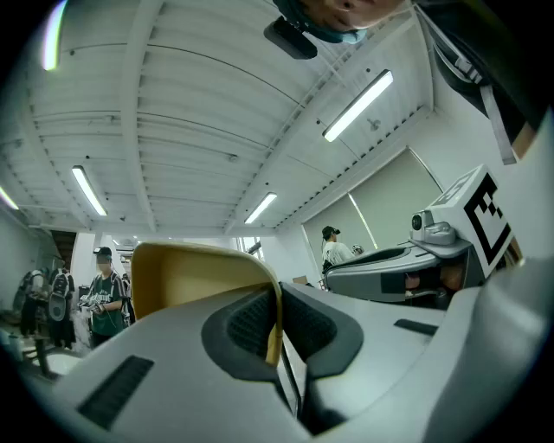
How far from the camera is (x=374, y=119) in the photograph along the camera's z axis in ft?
5.61

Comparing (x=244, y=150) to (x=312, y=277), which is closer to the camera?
(x=244, y=150)

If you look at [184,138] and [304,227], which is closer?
[184,138]

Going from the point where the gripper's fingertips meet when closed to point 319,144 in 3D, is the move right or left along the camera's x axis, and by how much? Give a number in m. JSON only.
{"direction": "right", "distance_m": 0.793}

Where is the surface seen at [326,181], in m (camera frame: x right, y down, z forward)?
(1.354, -1.010, 3.206)

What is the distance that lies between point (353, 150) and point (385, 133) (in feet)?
2.94

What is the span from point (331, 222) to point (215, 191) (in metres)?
3.09

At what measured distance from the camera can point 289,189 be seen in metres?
3.12

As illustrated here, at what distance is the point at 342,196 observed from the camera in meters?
3.31

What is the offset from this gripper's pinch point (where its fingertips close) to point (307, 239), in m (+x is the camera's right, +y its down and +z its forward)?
(1.067, 0.583, 4.068)

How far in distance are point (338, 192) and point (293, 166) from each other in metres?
1.63

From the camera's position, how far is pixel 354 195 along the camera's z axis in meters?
3.10

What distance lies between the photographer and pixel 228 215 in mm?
3412

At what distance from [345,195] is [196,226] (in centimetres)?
422.7

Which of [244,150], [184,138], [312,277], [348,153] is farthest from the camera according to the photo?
[312,277]

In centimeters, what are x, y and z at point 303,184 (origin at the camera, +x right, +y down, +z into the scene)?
(69.5, -85.8, 308.4)

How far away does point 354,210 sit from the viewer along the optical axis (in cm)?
310.6

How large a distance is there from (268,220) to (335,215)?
211.6 cm

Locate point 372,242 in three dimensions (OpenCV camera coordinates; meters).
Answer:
(2.416, 0.566, 2.772)

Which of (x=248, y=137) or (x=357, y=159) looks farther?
(x=357, y=159)

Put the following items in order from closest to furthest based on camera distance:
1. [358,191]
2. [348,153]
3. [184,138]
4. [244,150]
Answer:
[184,138], [244,150], [348,153], [358,191]

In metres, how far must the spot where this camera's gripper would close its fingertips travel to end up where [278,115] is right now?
1.99

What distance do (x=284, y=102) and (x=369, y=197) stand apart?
284.6 centimetres

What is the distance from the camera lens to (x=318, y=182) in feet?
10.34

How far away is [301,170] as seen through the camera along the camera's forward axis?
8.572 feet

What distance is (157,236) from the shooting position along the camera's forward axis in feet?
9.08

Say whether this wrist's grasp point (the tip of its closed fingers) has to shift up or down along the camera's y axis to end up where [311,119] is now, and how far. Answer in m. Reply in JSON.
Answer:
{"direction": "up", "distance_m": 1.408}
